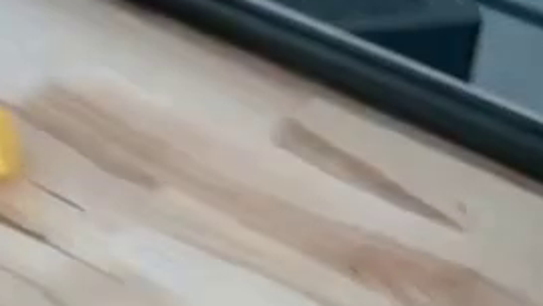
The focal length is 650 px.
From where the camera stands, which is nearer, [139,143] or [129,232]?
[129,232]

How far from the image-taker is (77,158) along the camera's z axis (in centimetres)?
33.2

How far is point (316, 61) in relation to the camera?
14.03 inches

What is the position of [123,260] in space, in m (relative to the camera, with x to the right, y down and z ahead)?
(-0.060, 0.046, 0.289)

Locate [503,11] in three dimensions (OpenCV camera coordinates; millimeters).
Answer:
(655, -404, 1832)

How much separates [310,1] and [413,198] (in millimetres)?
620

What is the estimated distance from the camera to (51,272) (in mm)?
288

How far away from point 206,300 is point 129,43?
173mm

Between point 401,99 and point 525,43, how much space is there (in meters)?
1.55

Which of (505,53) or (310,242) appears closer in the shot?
(310,242)

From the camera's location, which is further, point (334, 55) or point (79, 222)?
point (334, 55)

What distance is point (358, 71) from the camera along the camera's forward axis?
1.136 ft

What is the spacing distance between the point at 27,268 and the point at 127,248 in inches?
1.56

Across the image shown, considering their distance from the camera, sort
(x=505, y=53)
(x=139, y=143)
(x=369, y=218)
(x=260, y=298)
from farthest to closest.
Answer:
(x=505, y=53) > (x=139, y=143) > (x=369, y=218) > (x=260, y=298)

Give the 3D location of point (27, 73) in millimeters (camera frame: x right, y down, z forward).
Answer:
(-121, -38, 375)

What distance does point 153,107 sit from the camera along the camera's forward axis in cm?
35.4

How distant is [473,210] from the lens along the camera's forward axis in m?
0.30

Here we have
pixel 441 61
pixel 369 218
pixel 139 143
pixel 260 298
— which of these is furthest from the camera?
pixel 441 61

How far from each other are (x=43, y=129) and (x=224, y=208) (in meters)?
0.10

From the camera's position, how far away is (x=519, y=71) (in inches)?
64.95

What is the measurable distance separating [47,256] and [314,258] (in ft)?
0.36

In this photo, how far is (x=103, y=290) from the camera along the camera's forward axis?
0.28 m

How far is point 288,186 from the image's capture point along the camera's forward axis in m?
0.31
